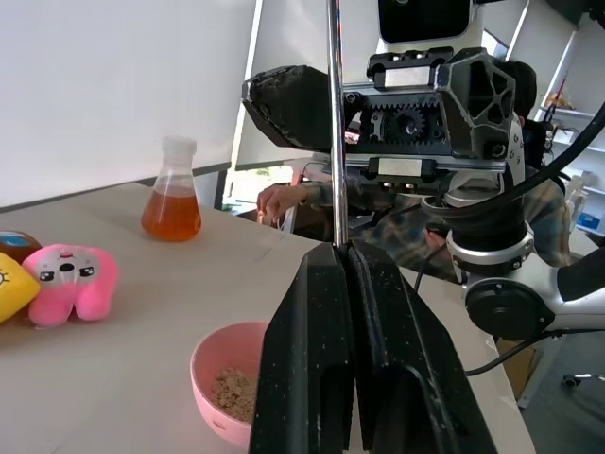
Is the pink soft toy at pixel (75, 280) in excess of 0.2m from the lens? yes
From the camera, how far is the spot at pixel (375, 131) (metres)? 0.158m
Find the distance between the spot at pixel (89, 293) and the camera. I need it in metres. 0.396m
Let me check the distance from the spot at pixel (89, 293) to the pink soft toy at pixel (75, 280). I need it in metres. 0.020m
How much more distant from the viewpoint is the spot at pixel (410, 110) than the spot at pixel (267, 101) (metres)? 0.034m
